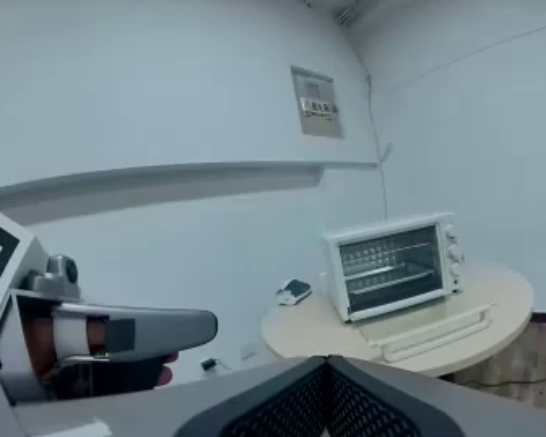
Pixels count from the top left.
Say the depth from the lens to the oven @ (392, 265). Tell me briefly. It's 86.1 cm away.
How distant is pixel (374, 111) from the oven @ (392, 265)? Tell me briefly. About 178.6 cm, straight-line.
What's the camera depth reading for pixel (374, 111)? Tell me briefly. Close to 208.8 cm.
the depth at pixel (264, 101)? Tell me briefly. Roughly 150.8 cm from the viewpoint.
